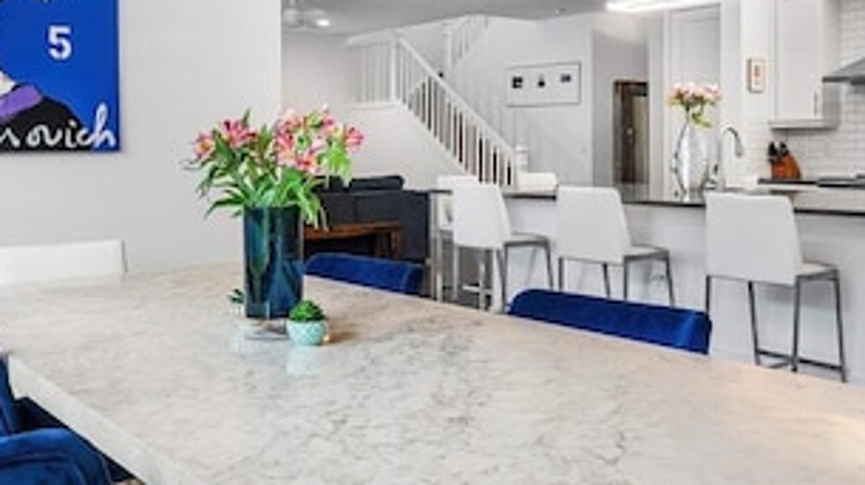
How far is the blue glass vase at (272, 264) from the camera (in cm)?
189.4
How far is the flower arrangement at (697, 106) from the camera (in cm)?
457.0
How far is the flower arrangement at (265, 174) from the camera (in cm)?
185.4
